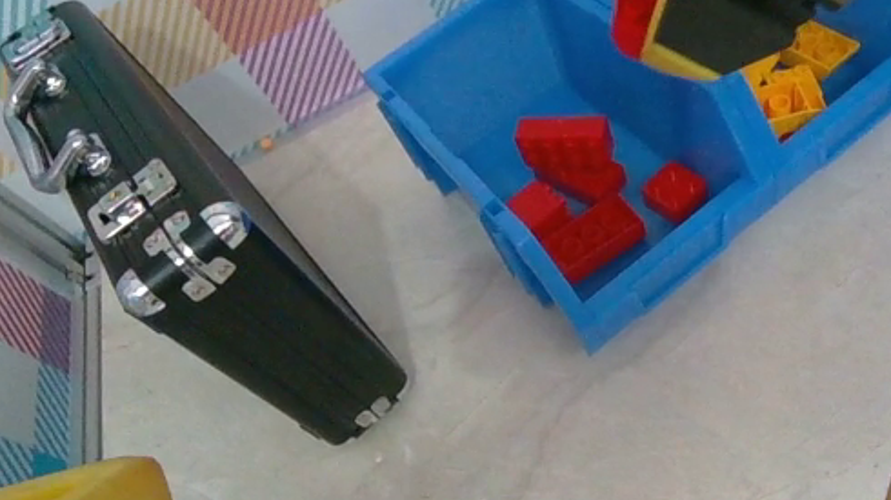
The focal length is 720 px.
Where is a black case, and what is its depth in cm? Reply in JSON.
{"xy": [206, 266], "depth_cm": 31.1}
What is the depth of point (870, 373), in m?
0.403
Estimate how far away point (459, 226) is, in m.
0.548
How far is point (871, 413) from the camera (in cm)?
39.1
